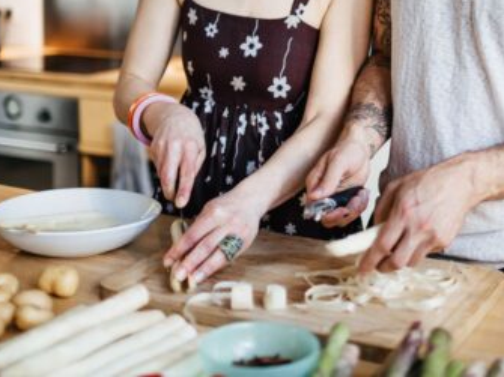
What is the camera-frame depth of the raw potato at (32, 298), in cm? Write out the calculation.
Edges: (12, 298), (53, 303)
Actual size across the view ~ 5.3 cm
Size in the image = sqrt((53 - 12)**2 + (303 - 298)**2) = 41 px
Focal length ~ 940 px
Distance = focal length * actual size / size in the image = 940 * 5.3 / 41 = 121.5 cm
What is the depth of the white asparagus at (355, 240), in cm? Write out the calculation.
Edges: (325, 250), (378, 231)
Actual size across the view ~ 7.4 cm
Size in the image = sqrt((378 - 325)**2 + (250 - 231)**2) = 56 px
Distance = focal length * actual size / size in the image = 940 * 7.4 / 56 = 124.2 cm
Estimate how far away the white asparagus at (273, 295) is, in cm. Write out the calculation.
Edges: (275, 284), (275, 310)
Actual size across the view ~ 3.5 cm
Size in the image = 310 - 284 = 26 px
Distance = focal length * actual size / size in the image = 940 * 3.5 / 26 = 126.5 cm
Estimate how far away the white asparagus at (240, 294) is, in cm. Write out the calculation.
Edges: (242, 281), (241, 309)
Actual size across the view ~ 3.7 cm
Size in the image = sqrt((242 - 241)**2 + (309 - 281)**2) = 28 px
Distance = focal length * actual size / size in the image = 940 * 3.7 / 28 = 124.2 cm
